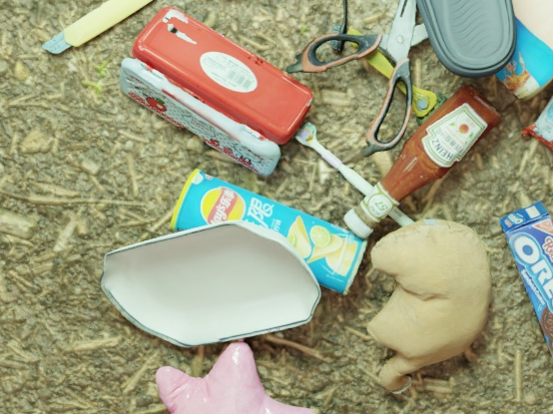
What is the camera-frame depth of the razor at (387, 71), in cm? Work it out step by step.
Edge pixels: (378, 49), (424, 118)
Actual span parallel to the image plane ≈ 9.1 cm
Apparent span = √((424 - 378)² + (118 - 49)²) = 83 px
Focal length ≈ 920 px
Distance = focal length · actual span / apparent span = 920 · 9.1 / 83 = 100.9 cm
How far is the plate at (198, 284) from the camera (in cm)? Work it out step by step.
Edge pixels: (113, 305), (307, 265)
Actual span parallel to the image plane ≈ 21.9 cm
Apparent span = √((307 - 113)² + (305 - 265)²) = 198 px
Distance = focal length · actual span / apparent span = 920 · 21.9 / 198 = 101.8 cm
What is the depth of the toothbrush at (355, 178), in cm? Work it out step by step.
Edge pixels: (300, 129), (403, 226)
Actual span parallel to the image plane ≈ 16.1 cm
Apparent span = √((403 - 300)² + (226 - 129)²) = 141 px
Distance = focal length · actual span / apparent span = 920 · 16.1 / 141 = 105.0 cm
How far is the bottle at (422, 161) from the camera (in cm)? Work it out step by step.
Edge pixels: (484, 99), (352, 231)
Actual span parallel to the image plane ≈ 20.5 cm
Apparent span = √((484 - 352)² + (231 - 99)²) = 187 px
Distance = focal length · actual span / apparent span = 920 · 20.5 / 187 = 100.9 cm
